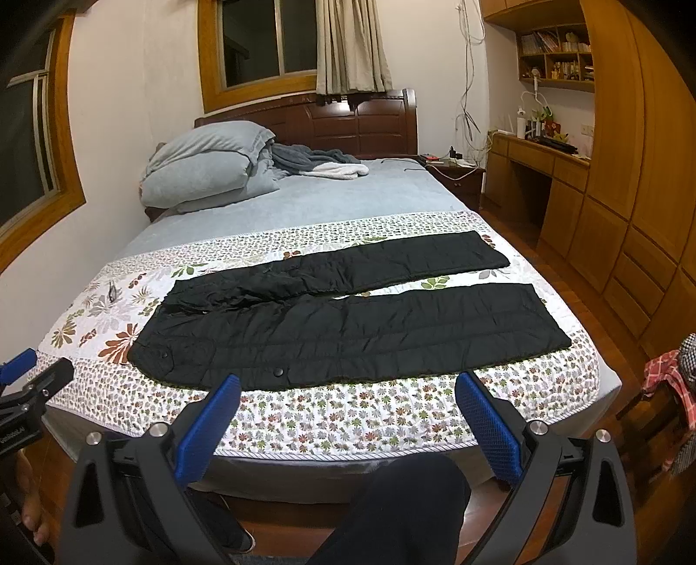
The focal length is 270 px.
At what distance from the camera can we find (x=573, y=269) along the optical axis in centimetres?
124.2

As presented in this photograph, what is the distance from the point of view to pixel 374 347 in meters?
0.462

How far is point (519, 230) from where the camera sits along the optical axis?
6.111 feet

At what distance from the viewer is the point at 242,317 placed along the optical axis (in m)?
0.558

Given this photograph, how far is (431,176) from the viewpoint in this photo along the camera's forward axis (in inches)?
57.12

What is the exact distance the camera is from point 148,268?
0.826 m

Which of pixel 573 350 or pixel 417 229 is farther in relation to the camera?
pixel 417 229

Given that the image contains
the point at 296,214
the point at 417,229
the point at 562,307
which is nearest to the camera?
the point at 562,307

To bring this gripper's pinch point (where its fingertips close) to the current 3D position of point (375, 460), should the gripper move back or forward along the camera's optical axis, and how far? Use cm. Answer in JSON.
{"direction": "forward", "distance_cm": 19.8}

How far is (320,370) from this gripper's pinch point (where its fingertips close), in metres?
0.322

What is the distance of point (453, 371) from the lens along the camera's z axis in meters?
0.406

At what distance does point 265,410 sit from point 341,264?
1.378 feet

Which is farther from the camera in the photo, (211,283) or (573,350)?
(211,283)

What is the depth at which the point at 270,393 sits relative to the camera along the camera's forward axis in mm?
416

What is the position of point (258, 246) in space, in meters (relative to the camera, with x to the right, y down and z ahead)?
(-0.308, -0.172, 0.888)

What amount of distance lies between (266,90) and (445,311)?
2.226m

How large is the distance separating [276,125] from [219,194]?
0.935 meters

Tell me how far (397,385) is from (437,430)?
0.098m

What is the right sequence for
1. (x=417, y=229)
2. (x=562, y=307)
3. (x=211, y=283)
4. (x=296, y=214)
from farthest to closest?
(x=296, y=214), (x=417, y=229), (x=211, y=283), (x=562, y=307)

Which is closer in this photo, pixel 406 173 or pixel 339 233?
pixel 339 233

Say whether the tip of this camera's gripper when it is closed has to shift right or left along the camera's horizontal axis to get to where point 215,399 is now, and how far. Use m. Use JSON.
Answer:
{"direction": "left", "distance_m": 0.054}

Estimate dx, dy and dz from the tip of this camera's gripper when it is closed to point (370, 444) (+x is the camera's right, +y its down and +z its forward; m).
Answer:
(0.033, 0.177, 0.212)

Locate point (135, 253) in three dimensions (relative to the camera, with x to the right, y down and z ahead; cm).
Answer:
(-99.7, -19.8, 95.8)

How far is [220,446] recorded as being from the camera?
1.144 ft

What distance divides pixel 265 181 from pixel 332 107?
96.9cm

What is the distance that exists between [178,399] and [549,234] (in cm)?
210.9

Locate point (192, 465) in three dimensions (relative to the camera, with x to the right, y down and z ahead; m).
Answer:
(-0.052, 0.057, 0.065)
